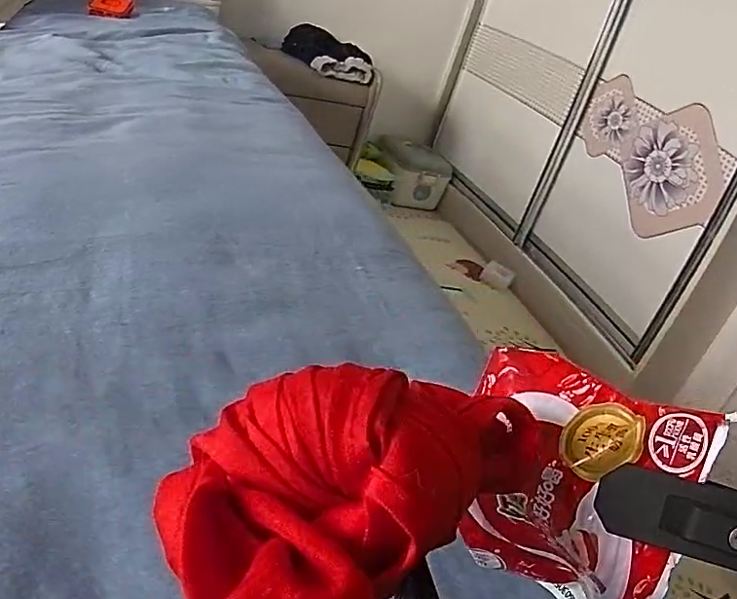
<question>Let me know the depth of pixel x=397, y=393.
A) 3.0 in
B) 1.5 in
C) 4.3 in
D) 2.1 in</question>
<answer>C</answer>
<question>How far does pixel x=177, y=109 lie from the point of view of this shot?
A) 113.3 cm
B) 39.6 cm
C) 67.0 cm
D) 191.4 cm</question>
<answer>C</answer>
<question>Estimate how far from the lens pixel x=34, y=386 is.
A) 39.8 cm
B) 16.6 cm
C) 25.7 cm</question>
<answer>C</answer>
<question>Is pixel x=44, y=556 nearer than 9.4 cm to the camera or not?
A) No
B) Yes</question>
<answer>A</answer>
